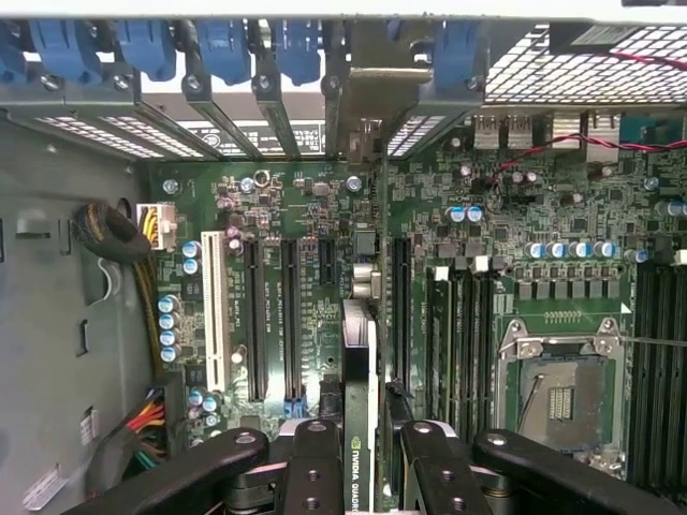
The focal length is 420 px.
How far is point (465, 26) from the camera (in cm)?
10.7
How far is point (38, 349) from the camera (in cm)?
15.0
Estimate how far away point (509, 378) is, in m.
0.245
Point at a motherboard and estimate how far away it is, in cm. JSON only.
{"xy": [492, 274], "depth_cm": 22.7}
